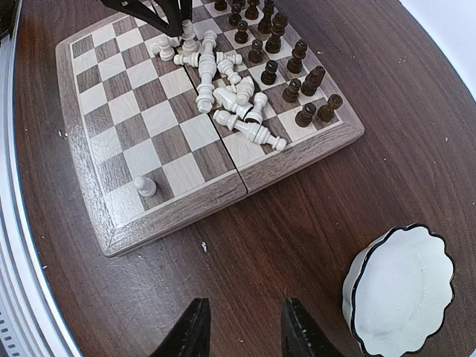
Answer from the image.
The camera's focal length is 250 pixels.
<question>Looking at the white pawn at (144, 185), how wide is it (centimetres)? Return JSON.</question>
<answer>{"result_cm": 2.1}</answer>
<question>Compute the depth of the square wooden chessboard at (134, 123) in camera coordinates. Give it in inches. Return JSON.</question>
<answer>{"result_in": 8.8}</answer>
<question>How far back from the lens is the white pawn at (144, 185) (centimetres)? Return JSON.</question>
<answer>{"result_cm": 20.3}</answer>
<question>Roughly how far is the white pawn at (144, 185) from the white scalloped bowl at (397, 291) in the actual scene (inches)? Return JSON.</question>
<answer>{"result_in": 10.9}</answer>
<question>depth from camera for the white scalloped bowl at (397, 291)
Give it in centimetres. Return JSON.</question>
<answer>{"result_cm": 21.9}</answer>
